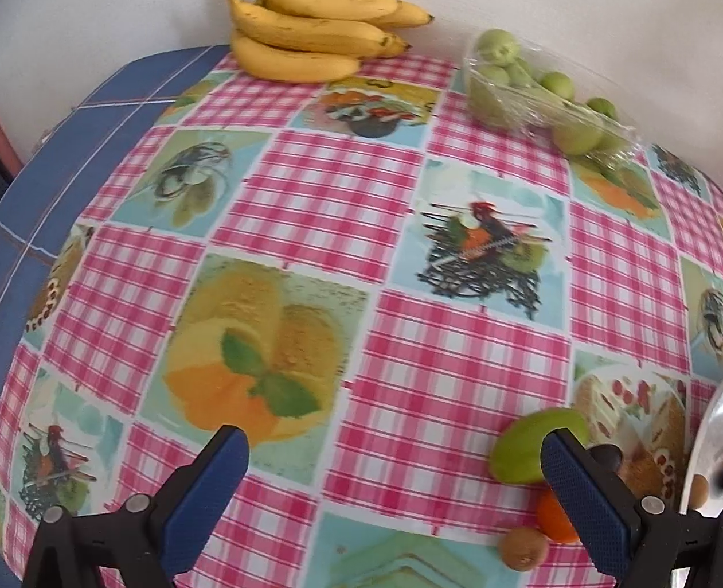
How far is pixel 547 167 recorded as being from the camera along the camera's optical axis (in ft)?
0.867

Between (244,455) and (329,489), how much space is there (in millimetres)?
81

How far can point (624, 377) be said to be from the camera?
0.182m

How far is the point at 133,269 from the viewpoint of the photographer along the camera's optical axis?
0.736ft

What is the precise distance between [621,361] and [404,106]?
0.939 feet

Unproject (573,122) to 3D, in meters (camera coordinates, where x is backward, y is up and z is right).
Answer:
(-0.234, 0.151, 0.174)

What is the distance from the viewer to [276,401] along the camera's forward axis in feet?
0.600

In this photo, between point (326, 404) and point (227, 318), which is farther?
point (227, 318)

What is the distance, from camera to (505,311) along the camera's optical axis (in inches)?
8.08

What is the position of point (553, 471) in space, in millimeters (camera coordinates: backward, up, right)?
(-89, -55, 60)

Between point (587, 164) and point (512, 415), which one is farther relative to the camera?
point (587, 164)

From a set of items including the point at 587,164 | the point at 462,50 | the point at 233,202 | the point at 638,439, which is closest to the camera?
the point at 638,439

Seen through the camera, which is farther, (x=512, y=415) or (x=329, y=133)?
(x=329, y=133)

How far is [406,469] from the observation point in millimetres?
165

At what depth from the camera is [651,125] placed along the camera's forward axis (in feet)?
0.986

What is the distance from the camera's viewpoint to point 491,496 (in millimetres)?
156

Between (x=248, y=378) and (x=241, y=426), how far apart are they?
2.7 centimetres

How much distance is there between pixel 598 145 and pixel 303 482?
1.142ft

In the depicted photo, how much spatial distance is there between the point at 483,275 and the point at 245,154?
214 millimetres

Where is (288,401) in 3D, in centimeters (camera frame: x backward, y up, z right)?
(-18.3, -5.8, -4.0)

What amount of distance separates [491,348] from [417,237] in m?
0.087

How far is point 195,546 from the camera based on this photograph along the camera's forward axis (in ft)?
0.207

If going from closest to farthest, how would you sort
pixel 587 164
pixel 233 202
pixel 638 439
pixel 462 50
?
pixel 638 439 < pixel 233 202 < pixel 587 164 < pixel 462 50
